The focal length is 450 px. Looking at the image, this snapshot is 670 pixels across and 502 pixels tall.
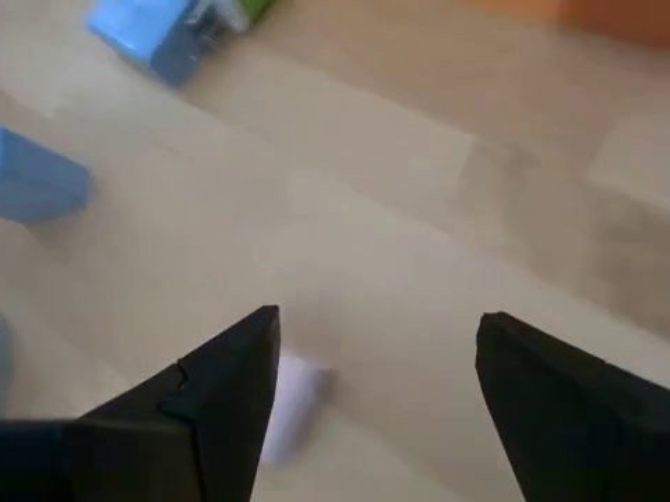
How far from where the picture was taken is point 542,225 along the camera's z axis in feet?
0.631

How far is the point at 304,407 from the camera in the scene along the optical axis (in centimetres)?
20.3

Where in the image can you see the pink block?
(300, 391)

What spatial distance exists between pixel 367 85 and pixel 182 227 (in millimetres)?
121

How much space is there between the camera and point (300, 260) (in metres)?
0.218

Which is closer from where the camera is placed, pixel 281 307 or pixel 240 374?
pixel 240 374

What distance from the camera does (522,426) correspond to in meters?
0.083

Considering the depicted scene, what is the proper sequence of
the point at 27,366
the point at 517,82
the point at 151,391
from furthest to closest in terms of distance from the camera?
1. the point at 27,366
2. the point at 517,82
3. the point at 151,391

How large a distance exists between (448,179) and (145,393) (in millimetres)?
171

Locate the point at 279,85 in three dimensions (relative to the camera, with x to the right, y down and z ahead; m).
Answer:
(-0.029, -0.088, 0.241)

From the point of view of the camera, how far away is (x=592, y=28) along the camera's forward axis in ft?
0.669

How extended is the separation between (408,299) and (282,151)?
9.9cm

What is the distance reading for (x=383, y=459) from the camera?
0.624ft

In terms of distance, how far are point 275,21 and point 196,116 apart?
69mm

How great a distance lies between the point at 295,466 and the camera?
19.9cm

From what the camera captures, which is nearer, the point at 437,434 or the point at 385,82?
the point at 437,434

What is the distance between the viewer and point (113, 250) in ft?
0.810

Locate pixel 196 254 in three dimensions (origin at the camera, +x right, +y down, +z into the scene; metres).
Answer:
(-0.071, 0.002, 0.233)
